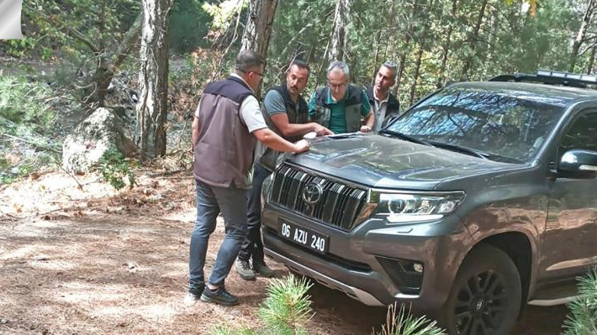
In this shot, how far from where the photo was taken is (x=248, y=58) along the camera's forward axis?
4627 mm

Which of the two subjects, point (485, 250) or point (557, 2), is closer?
point (485, 250)

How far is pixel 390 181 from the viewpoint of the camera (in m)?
4.08

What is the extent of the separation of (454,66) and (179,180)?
12.1 meters

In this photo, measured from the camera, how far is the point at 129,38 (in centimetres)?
1325

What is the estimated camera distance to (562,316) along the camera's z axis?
5654 millimetres

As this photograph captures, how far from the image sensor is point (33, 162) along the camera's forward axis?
1108cm

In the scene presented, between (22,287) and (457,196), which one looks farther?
(22,287)

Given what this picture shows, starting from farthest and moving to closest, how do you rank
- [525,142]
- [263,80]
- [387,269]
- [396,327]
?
[263,80]
[525,142]
[387,269]
[396,327]

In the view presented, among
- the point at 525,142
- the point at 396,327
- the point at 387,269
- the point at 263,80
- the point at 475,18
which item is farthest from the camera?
the point at 475,18

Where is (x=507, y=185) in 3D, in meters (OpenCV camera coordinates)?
(1.46, 0.13, 4.23)

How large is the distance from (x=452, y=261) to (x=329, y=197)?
96 cm

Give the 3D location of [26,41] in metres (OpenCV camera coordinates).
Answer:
(-6.15, -2.85, 13.54)

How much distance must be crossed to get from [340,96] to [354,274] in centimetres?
222

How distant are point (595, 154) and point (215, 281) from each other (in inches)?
119

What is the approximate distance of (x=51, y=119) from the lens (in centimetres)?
1148

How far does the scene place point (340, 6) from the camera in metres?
12.8

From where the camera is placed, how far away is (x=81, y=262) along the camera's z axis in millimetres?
5718

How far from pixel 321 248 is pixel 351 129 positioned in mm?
1920

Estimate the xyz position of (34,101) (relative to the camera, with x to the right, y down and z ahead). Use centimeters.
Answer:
(-496, -125, 1127)

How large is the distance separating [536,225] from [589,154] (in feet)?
2.17

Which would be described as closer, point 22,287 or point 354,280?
point 354,280

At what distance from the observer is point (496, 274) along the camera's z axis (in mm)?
4279
